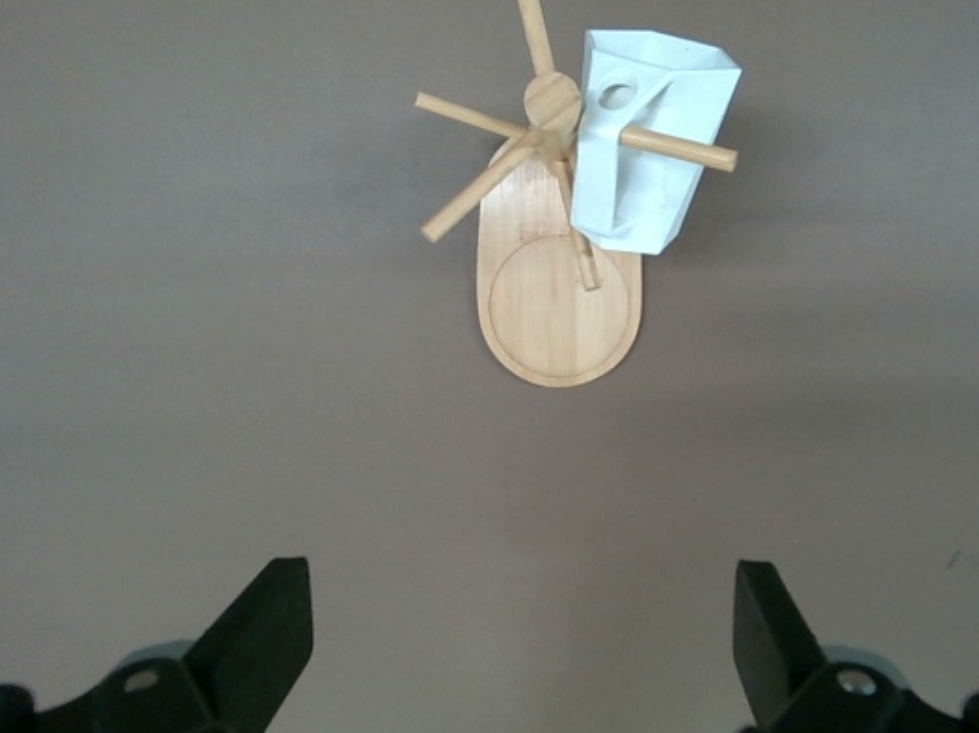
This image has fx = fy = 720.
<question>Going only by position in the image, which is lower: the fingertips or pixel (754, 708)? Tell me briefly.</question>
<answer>Pixel (754, 708) is lower in the image.</answer>
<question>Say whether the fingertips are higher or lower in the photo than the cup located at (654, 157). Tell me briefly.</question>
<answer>In the photo, the fingertips appear lower than the cup located at (654, 157).</answer>
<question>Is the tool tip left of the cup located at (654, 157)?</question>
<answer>Yep.</answer>
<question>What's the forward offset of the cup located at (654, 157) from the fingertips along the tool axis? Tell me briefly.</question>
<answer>About 20.5 centimeters along the axis.</answer>
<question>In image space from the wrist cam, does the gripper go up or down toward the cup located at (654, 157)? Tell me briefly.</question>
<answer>Up in the wrist-cam view.</answer>
